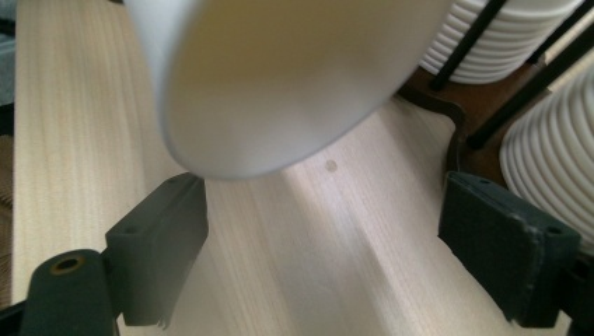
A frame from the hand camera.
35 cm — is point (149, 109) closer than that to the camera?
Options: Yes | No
Yes
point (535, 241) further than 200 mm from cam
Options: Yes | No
No
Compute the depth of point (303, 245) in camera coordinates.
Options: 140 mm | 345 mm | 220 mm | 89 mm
140 mm
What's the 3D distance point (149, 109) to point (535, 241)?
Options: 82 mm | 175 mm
175 mm
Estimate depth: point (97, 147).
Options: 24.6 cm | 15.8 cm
15.8 cm
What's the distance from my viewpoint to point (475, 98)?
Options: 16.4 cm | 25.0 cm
16.4 cm
